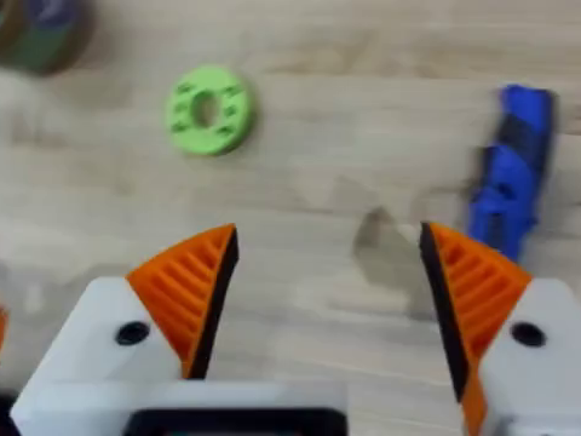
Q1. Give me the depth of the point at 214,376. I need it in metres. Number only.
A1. 0.475

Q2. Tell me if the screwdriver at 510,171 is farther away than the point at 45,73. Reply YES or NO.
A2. NO

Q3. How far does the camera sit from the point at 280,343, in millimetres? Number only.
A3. 453

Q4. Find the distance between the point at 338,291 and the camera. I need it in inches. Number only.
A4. 17.1

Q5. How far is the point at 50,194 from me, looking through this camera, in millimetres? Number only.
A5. 536

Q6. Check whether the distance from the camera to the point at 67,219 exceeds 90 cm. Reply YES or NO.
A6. NO

